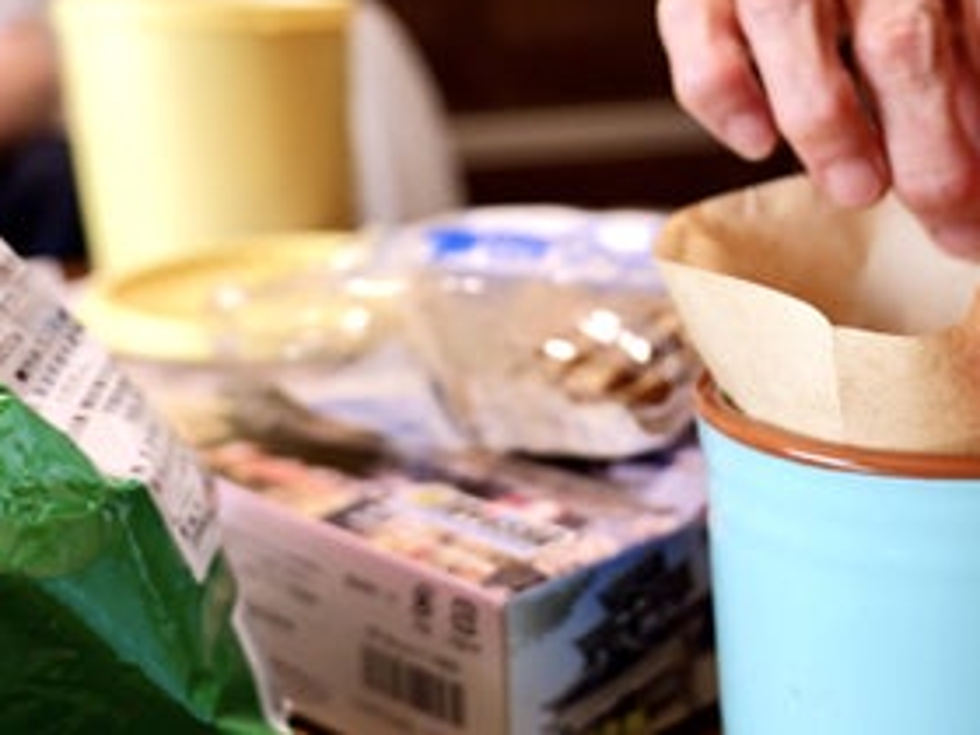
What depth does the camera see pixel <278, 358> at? approx. 28.7 in
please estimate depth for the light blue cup approx. 20.1 in
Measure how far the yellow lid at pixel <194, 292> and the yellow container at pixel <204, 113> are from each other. approx. 4.9 in
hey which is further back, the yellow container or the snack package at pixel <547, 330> the yellow container
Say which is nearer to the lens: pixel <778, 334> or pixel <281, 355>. pixel <778, 334>
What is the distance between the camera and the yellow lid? approx. 32.2 in
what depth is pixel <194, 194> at approx. 36.9 in
